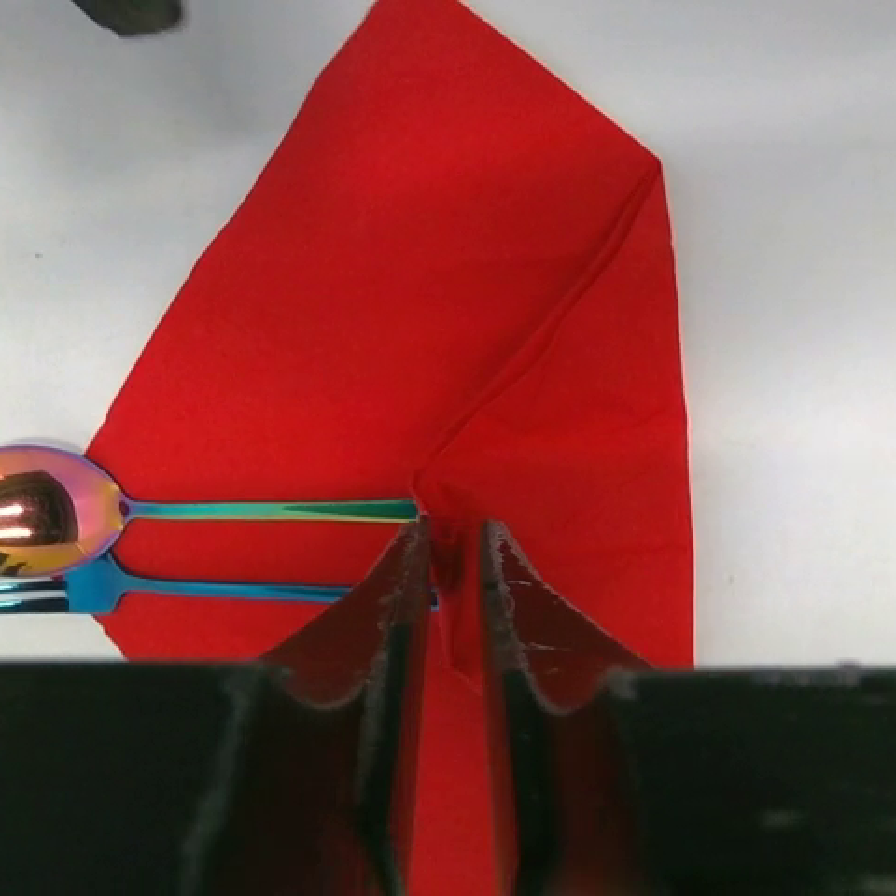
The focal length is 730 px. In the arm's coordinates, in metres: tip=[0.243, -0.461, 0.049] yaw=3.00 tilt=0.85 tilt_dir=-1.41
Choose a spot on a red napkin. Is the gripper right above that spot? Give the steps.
Red napkin: pixel (430, 308)
Spot straight below the gripper: (491, 516)
Gap right in the picture ≈ -0.016 m
Gap up in the picture ≈ 0.050 m
Picture right, in the arm's axes = (cos(yaw), sin(yaw)) = (cos(3.00), sin(3.00)) = (-0.990, 0.141)
Picture up, in the arm's axes = (-sin(yaw), cos(yaw)) = (-0.141, -0.990)
Move = gap right × picture right + gap up × picture up = -0.016 × (-0.990, 0.141) + 0.050 × (-0.141, -0.990) = (0.009, -0.052) m
New position = tip + move = (0.243, -0.461) + (0.009, -0.052) = (0.252, -0.513) m
Length of the move = √(0.009² + (-0.052)²) = 0.053 m
Lined up (within 0.02 m)? 0.053 ≥ 0.02, so no
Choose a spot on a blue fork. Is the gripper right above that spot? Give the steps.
Blue fork: pixel (90, 588)
Spot straight below the gripper: (491, 516)
Gap right in the picture ≈ -0.123 m
Gap up in the picture ≈ -0.028 m
Picture right, in the arm's axes = (cos(yaw), sin(yaw)) = (cos(3.00), sin(3.00)) = (-0.990, 0.141)
Picture up, in the arm's axes = (-sin(yaw), cos(yaw)) = (-0.141, -0.990)
Move = gap right × picture right + gap up × picture up = -0.123 × (-0.990, 0.141) + (-0.028) × (-0.141, -0.990) = (0.126, 0.010) m
New position = tip + move = (0.243, -0.461) + (0.126, 0.010) = (0.369, -0.451) m
Length of the move = √(0.126² + 0.010²) = 0.126 m
Lined up (within 0.02 m)? 0.126 ≥ 0.02, so no
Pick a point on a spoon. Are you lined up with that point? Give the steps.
Spoon: pixel (15, 508)
Spot straight below the gripper: (491, 516)
Gap right in the picture ≈ -0.129 m
Gap up in the picture ≈ -0.001 m
Picture right, in the arm's axes = (cos(yaw), sin(yaw)) = (cos(3.00), sin(3.00)) = (-0.990, 0.141)
Picture up, in the arm's axes = (-sin(yaw), cos(yaw)) = (-0.141, -0.990)
Move = gap right × picture right + gap up × picture up = -0.129 × (-0.990, 0.141) + (-0.001) × (-0.141, -0.990) = (0.128, -0.017) m
New position = tip + move = (0.243, -0.461) + (0.128, -0.017) = (0.371, -0.478) m
Length of the move = √(0.128² + (-0.017)²) = 0.129 m
Lined up (within 0.02 m)? 0.129 ≥ 0.02, so no
